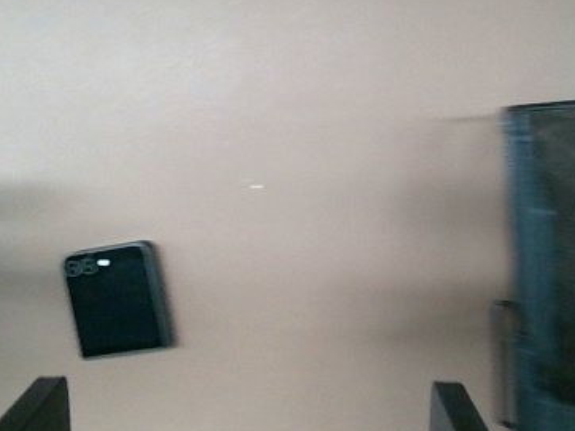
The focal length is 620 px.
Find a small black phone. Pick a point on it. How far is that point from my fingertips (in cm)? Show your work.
Where the fingertips would meet: at (255, 396), depth ≈ 16.4 cm
Small black phone: at (113, 282), depth ≈ 47.1 cm
Ahead = object depth − fingertip depth = 47.1 − 16.4 = 30.7 cm
Right of the fingertips ≈ -12.9 cm
Down from the fingertips ≈ 2.4 cm
Distance = √(ahead² + right² + down²) = √(30.7² + (-12.9)² + 2.4²) = 33.4 cm
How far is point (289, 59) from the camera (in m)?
0.436
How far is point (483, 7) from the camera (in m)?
0.412
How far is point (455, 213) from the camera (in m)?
0.427
